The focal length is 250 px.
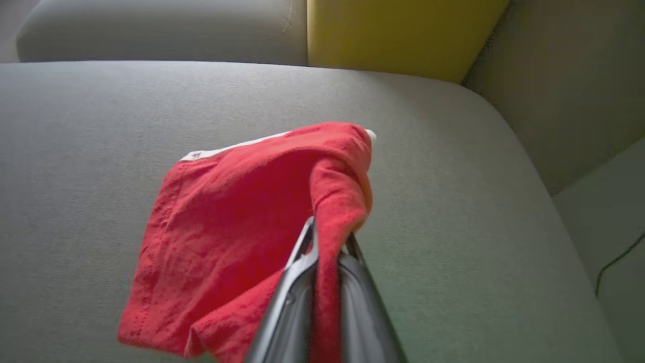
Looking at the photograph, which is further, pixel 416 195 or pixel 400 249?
pixel 416 195

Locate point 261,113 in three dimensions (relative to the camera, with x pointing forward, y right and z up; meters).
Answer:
(0.325, -0.080, 0.086)

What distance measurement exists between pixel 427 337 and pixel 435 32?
0.402 m

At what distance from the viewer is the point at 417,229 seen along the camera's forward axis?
24.7 centimetres

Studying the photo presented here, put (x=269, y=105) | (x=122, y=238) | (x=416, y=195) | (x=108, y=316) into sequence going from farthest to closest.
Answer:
(x=269, y=105) > (x=416, y=195) > (x=122, y=238) > (x=108, y=316)

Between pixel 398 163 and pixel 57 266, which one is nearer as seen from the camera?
pixel 57 266

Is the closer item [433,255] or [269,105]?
[433,255]

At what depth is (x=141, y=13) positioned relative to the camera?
495 mm

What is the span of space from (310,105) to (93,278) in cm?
28.9

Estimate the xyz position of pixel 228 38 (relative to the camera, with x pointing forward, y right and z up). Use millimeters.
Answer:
(494, -190, 283)

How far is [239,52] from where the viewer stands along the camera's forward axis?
1.608ft

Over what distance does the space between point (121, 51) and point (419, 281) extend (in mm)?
627

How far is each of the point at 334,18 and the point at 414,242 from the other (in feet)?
1.105

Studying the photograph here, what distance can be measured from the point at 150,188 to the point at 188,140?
68 millimetres

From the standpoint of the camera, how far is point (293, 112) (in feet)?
1.087

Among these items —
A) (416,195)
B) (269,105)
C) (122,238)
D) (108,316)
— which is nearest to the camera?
(108,316)

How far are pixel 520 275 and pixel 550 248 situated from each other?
0.056 m

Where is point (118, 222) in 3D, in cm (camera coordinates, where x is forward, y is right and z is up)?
(21.9, -18.4, -3.8)

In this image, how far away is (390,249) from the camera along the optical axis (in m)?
0.231

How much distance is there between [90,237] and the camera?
209 mm

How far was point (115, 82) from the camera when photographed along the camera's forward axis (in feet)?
1.112

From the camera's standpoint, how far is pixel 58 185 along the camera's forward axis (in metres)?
0.232

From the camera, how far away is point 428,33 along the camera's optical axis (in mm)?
378
